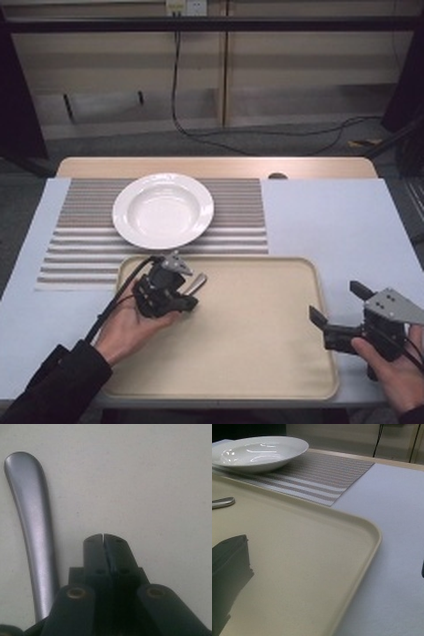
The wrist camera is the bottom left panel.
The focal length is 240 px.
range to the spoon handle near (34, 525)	114 millimetres
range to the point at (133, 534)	126 millimetres
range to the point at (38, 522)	114 millimetres
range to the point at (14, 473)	119 millimetres
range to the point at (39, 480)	121 millimetres
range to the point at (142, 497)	135 millimetres
